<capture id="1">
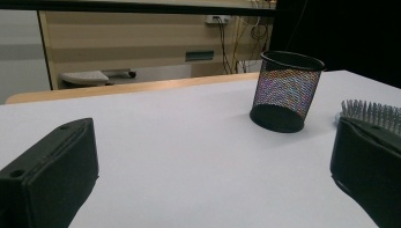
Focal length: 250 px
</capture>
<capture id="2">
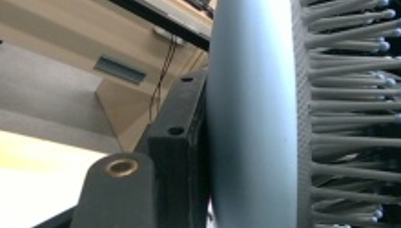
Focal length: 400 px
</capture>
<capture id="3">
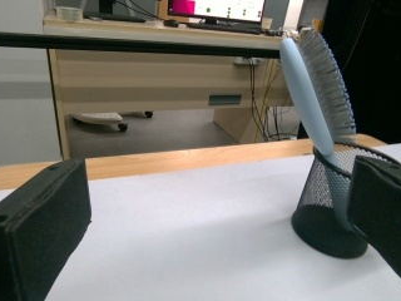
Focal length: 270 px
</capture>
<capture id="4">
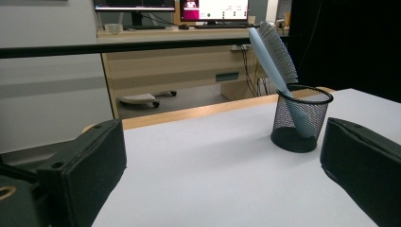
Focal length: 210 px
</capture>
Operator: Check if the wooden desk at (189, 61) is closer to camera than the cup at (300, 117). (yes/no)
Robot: no
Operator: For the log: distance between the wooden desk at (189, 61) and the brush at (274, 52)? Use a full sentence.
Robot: The distance of the wooden desk at (189, 61) from the brush at (274, 52) is about 126.9 centimetres.
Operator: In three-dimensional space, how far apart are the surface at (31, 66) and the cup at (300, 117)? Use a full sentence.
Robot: A string stretched from the surface at (31, 66) to the cup at (300, 117) would measure 141.1 centimetres.
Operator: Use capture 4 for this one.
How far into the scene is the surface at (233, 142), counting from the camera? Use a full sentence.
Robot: The estimated depth of the surface at (233, 142) from the camera is 38.9 centimetres.
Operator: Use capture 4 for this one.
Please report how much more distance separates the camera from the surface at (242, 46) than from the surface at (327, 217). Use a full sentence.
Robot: Compared with the surface at (327, 217), the surface at (242, 46) is farther from the lens by 137.5 centimetres.
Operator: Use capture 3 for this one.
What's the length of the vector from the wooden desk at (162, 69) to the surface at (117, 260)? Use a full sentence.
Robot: Between the wooden desk at (162, 69) and the surface at (117, 260), the distance is 125.8 centimetres.
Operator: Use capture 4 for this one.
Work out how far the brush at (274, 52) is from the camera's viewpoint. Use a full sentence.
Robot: In camera coordinates, the brush at (274, 52) has a depth of 31.0 centimetres.
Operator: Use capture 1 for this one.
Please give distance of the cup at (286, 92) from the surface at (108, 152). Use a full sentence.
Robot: distance from the cup at (286, 92) to the surface at (108, 152) is roughly 24.2 centimetres
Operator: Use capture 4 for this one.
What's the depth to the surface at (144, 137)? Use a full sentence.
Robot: Along the camera's viewing axis, the surface at (144, 137) is 40.7 centimetres out.
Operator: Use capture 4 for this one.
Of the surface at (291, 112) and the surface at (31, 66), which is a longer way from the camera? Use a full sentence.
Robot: As for the surface at (291, 112) and the surface at (31, 66), the farther away is the surface at (31, 66).
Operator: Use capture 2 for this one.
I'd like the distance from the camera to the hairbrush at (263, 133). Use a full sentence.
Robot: The photo places the hairbrush at (263, 133) at a depth of 7.4 centimetres.
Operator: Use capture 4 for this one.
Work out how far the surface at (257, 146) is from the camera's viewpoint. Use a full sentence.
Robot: Relative to the camera, the surface at (257, 146) sits at a depth of 37.9 centimetres.
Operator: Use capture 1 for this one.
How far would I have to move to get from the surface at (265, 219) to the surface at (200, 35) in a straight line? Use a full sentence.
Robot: Taking depth into account, the surface at (265, 219) and the surface at (200, 35) are 151.9 centimetres apart.
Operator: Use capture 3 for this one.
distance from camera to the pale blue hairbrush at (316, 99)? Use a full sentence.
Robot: The pale blue hairbrush at (316, 99) is at a depth of 23.1 centimetres.
